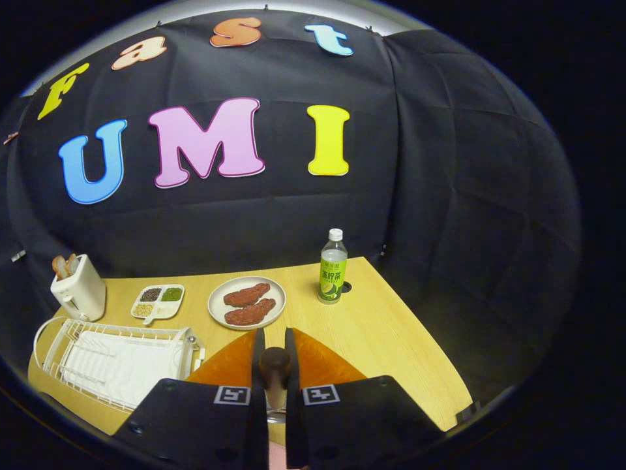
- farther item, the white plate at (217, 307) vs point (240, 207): point (240, 207)
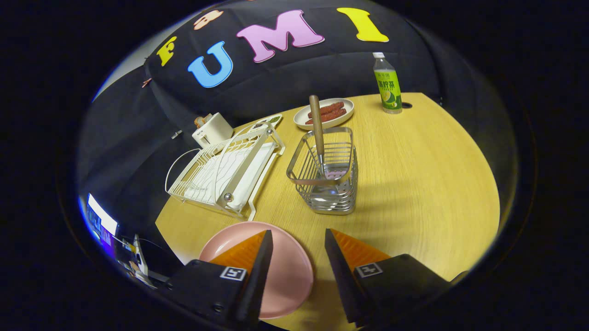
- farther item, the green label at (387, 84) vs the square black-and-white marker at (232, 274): green label
